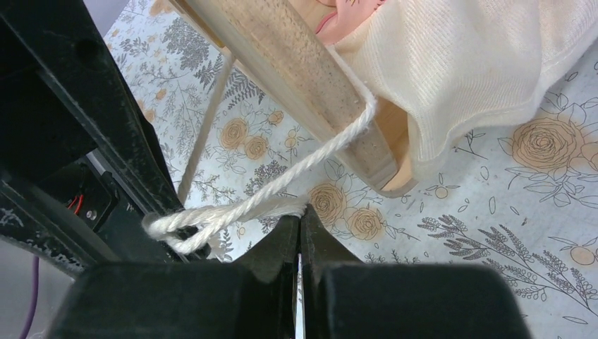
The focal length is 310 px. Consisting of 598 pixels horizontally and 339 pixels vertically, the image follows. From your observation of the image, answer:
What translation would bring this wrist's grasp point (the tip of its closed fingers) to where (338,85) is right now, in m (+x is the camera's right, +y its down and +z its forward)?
(0.013, -0.047, -0.048)

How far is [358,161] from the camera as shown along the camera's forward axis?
123 millimetres

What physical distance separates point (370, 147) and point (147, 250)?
1.085 feet

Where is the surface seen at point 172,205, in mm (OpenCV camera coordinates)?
(-48, 12, 113)

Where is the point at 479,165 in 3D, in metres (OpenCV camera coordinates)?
(0.134, -0.006, 0.230)

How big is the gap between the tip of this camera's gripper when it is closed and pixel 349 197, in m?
0.13

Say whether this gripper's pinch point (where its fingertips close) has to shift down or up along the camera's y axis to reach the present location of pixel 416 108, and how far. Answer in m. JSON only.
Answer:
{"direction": "up", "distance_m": 0.042}

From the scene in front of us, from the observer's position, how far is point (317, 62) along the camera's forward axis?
0.315 ft

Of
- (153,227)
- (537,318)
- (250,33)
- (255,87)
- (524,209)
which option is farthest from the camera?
(255,87)

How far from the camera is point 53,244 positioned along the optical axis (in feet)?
0.32

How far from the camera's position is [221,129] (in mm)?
368

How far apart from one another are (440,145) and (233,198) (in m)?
0.24

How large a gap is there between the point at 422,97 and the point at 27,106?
143 millimetres

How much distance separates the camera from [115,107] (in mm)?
100

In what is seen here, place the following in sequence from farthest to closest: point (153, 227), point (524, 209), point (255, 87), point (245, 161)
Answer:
point (255, 87) > point (245, 161) > point (524, 209) > point (153, 227)

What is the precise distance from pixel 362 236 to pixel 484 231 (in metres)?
0.09

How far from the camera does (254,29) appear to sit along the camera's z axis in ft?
0.28

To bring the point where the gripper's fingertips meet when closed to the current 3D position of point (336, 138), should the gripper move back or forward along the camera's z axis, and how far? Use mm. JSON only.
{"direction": "back", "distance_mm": 40}

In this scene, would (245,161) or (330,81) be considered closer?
(330,81)

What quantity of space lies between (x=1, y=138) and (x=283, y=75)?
0.346ft

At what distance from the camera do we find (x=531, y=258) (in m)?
0.20

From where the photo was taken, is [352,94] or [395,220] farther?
[395,220]

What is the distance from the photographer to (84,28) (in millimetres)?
91

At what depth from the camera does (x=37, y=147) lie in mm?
120

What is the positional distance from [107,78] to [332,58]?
73mm

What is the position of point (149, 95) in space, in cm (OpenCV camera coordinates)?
(-23.4, -11.8, 46.4)

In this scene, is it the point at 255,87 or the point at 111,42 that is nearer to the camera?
the point at 255,87
